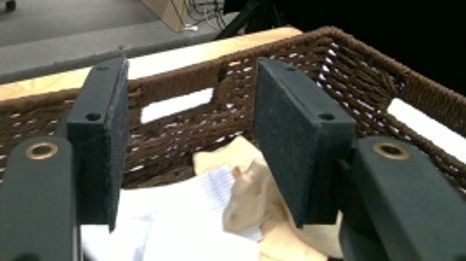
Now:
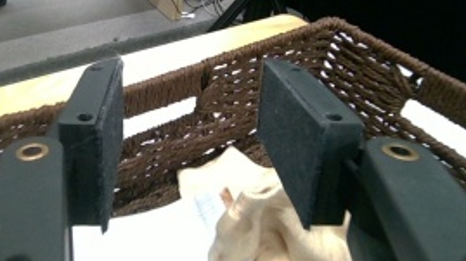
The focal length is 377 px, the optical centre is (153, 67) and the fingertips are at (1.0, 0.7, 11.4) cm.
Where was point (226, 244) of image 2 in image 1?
[239, 204]
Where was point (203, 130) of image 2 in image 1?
[217, 118]
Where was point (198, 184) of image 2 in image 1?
[211, 165]
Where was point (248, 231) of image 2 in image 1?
[257, 194]
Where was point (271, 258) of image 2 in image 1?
[274, 225]
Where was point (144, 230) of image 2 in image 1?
[164, 201]
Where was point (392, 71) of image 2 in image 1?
[380, 74]
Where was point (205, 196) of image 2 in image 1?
[218, 173]
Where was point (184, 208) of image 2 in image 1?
[199, 183]
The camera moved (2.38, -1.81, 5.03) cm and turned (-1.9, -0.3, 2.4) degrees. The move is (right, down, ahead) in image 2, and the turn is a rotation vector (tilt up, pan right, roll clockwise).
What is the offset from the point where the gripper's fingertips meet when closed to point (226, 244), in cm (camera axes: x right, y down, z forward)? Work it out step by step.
In image 1: (239, 204)
Lens distortion: small
Without the rotation = (239, 204) rotated by (1.9, 0.3, -2.4) degrees = (245, 186)
Disparity in y = 186 - 244 = -58 px
Pixels from centre = 186 - 67 = 119 px
Depth = (focal length * move down - pixels from centre * move ahead) / disparity = (377 * (-1.81) - 119 * 5.03) / (-58) = (-682.37 - 598.57) / (-58) = -1280.94 / (-58) = 22.1 cm
Right of the camera = (x - centre x) * depth / focal length = (226 - 153) * 22.1 / 377 = 4.3 cm
Down from the camera = (y - centre y) * depth / focal length = (244 - 67) * 22.1 / 377 = 10.4 cm
Offset = (right, down, depth) - fingertips = (4.3, 10.4, 22.1) - (1.0, 0.7, 11.4) = (3.3, 9.7, 10.7) cm
Would closing now pinch that exact spot? no
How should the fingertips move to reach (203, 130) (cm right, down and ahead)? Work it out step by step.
In image 1: (217, 118)
Lens distortion: small
Without the rotation = (217, 118) rotated by (1.9, 0.3, -2.4) degrees = (221, 103)
Disparity in y = 103 - 130 = -27 px
Pixels from centre = 103 - 67 = 36 px
Depth = (focal length * move down - pixels from centre * move ahead) / disparity = (377 * (-1.81) - 36 * 5.03) / (-27) = (-682.37 - 181.08) / (-27) = -863.45 / (-27) = 32.0 cm
Right of the camera = (x - centre x) * depth / focal length = (203 - 153) * 32.0 / 377 = 4.2 cm
Down from the camera = (y - centre y) * depth / focal length = (130 - 67) * 32.0 / 377 = 5.3 cm
Offset = (right, down, depth) - fingertips = (4.2, 5.3, 32.0) - (1.0, 0.7, 11.4) = (3.2, 4.6, 20.6) cm
Would closing now pinch that exact spot? no
